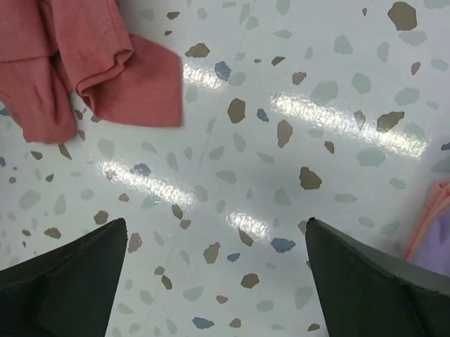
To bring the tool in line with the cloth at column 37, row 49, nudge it left.
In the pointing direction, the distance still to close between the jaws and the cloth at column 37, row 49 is 16 cm.
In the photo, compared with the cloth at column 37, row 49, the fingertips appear lower.
